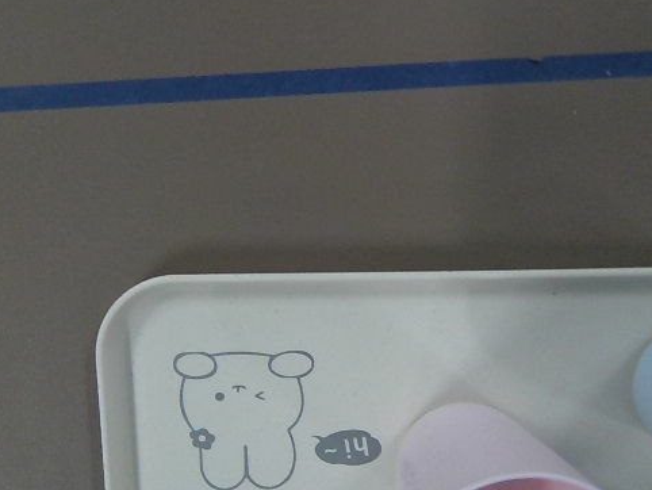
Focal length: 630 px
[request] How far is the spot at pixel (x=448, y=276) from me, looking through this camera? Roughly is fine.
[reply] 25cm
[request] What's the depth of the spot at pixel (x=345, y=360) in this frame? Roughly is fine.
[reply] 27cm
[request] How far away does the spot at pixel (x=148, y=198) sit from the point where this was shot? Roughly is fine.
[reply] 26cm
[request] Give me the range from the camera to the spot at pixel (x=126, y=287). Roughly is fine.
[reply] 26cm
[request] Looking at this photo, what's the depth of the spot at pixel (x=360, y=413)? Roughly is fine.
[reply] 27cm
[request] What's the depth of the spot at pixel (x=505, y=57) in this frame? Roughly is fine.
[reply] 25cm
